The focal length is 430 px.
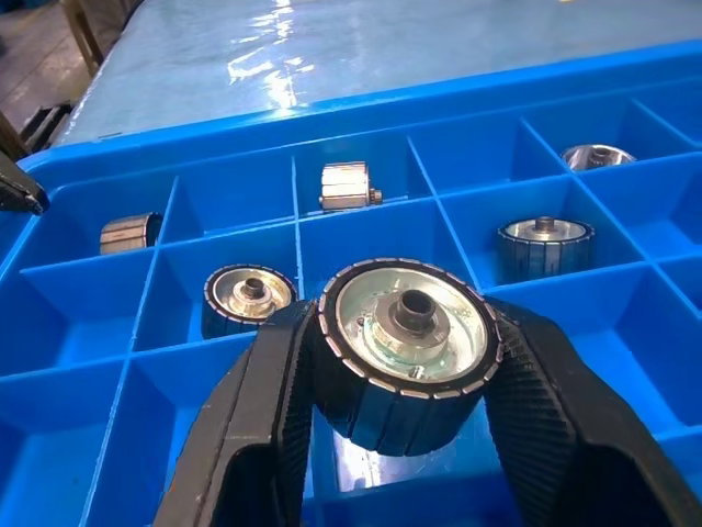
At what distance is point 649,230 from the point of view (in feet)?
0.623

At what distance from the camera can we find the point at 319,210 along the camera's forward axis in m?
0.206

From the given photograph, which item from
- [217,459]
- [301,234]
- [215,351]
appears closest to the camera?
[217,459]

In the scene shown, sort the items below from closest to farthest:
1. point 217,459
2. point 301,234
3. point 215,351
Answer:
point 217,459 → point 215,351 → point 301,234

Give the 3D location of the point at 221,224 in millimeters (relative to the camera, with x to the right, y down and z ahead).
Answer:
(-58, -17, 208)

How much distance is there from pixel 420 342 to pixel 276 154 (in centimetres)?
13.3

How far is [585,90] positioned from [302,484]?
0.197 meters

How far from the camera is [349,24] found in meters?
0.467

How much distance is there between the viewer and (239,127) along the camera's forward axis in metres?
0.182

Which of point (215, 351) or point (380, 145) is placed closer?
point (215, 351)

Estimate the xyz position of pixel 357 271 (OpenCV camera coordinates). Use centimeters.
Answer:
(0.3, 0.2, 9.5)

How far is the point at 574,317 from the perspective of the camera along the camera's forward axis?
0.510ft

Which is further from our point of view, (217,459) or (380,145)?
(380,145)

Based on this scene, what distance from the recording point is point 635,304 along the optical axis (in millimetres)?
150

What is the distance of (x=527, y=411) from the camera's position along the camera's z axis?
0.071 m

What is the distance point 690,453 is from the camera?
0.112 meters

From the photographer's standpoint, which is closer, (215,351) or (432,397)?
(432,397)

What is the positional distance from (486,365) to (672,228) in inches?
6.60

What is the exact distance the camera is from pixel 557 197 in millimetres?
175

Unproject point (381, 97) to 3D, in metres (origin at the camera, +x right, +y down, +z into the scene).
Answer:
(0.017, -0.069, 0.182)

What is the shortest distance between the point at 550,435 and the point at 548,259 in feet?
0.361

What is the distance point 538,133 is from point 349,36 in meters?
0.310

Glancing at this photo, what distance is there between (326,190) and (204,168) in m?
0.054
